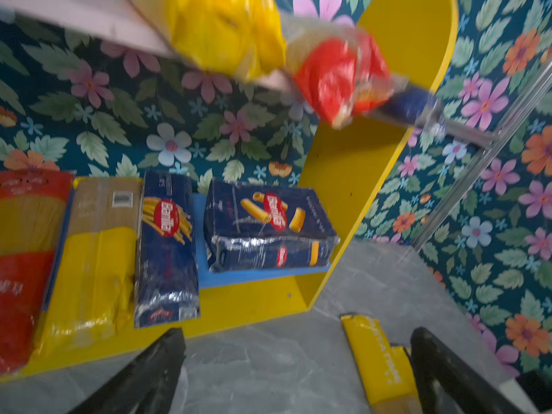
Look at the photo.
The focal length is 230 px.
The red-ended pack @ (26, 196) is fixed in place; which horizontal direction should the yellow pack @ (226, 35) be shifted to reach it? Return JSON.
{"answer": "left"}

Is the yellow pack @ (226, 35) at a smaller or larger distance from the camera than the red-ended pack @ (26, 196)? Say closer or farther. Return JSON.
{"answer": "closer"}

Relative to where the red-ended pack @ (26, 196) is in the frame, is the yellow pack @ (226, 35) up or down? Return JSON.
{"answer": "up"}

